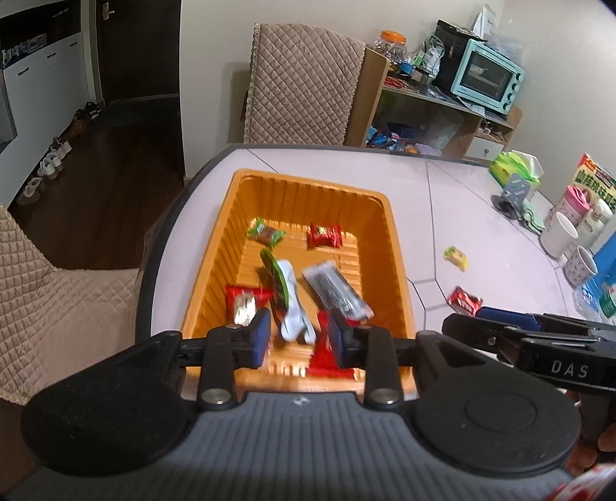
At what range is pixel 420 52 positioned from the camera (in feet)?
3.564

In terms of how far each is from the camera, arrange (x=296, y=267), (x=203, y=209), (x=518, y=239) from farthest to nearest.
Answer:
(x=518, y=239) > (x=203, y=209) > (x=296, y=267)

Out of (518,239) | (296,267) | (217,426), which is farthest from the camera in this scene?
(518,239)

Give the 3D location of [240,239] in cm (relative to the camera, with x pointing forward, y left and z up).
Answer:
(36.1, 7.6, 0.6)

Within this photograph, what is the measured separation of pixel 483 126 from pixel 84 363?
1.851m

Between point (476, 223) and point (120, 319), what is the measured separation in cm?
83.1

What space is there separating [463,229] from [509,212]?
0.232 m

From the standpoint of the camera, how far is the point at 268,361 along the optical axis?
27.9 centimetres

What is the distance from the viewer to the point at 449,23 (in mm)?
885

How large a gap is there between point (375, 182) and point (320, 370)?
380 mm

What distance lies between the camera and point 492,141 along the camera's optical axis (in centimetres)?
117.9

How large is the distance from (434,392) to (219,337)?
0.234 ft

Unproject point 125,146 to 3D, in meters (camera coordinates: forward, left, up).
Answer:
(1.742, 1.292, 0.713)

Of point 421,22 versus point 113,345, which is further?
point 421,22

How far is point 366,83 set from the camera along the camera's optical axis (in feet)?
3.176

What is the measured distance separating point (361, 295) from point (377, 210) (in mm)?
120

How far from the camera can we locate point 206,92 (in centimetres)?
115.7

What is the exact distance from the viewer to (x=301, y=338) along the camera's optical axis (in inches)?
11.52

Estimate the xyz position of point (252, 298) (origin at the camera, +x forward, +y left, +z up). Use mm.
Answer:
(291, 50, -57)

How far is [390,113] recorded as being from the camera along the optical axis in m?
1.384

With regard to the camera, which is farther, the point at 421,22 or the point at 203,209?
the point at 421,22

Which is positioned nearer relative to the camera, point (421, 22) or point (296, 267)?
point (296, 267)

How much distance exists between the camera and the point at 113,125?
1932 millimetres
